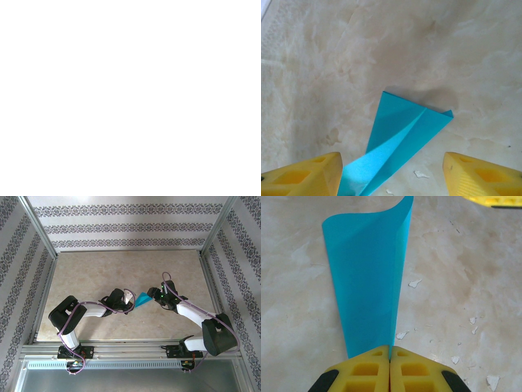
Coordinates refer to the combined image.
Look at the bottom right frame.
Operator: Could you work out the full three-part move from my fingertips to the paper located at x=368, y=277? (in mm) Reply in plain English.
Robot: 19 millimetres to the left, 24 millimetres up and 64 millimetres forward, relative to the hand.
